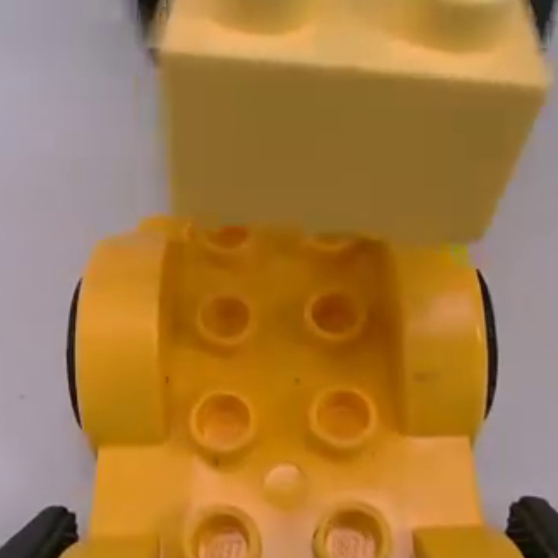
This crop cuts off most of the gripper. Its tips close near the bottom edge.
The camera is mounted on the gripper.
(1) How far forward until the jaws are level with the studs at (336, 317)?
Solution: around 1.9 centimeters
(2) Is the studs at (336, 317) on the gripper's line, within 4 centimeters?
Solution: yes
